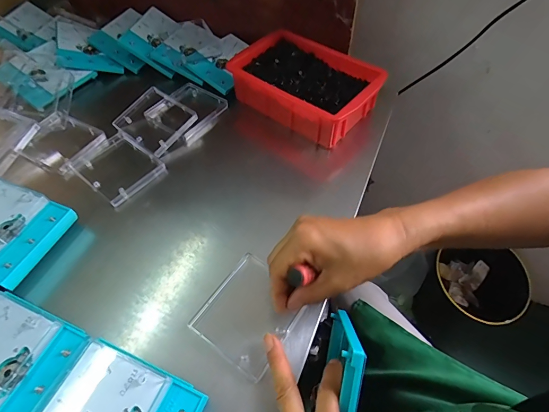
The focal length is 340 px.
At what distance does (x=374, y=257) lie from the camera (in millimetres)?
268

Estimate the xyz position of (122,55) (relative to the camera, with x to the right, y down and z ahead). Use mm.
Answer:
(-258, -255, 574)

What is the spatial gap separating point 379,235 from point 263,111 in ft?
1.004

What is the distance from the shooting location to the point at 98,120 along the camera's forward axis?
59.6cm

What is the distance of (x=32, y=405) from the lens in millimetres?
267

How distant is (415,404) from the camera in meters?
0.468

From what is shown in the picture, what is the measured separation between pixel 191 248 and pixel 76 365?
0.148 m

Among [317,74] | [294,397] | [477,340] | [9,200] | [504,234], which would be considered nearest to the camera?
[294,397]

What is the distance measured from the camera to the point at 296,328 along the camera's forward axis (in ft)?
1.097

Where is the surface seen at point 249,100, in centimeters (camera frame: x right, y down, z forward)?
(-3.8, -16.0, 51.0)

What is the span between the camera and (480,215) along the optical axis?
0.289 m

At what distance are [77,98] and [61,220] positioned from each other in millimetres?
292

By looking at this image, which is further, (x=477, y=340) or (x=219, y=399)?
(x=477, y=340)

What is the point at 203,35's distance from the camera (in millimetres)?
583

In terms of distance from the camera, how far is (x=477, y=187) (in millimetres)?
306

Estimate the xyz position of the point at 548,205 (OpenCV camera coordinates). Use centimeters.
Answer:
(23.7, -0.1, 29.3)

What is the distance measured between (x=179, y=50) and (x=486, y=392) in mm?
671

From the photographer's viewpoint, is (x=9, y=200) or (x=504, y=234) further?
(x=9, y=200)

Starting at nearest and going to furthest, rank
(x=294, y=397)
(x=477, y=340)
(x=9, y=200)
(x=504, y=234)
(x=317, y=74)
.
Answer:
(x=294, y=397) → (x=504, y=234) → (x=9, y=200) → (x=317, y=74) → (x=477, y=340)

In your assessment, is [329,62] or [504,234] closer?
[504,234]

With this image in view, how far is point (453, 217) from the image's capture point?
0.933 ft

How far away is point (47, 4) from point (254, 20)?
0.419 meters

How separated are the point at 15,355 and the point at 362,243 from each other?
30.5 cm
